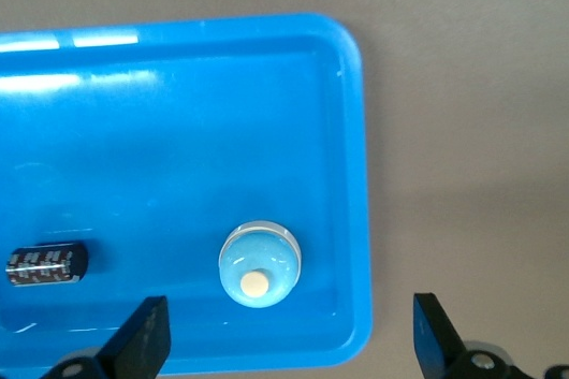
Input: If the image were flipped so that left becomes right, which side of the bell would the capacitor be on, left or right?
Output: right
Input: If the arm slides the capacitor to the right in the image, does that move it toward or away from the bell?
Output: toward
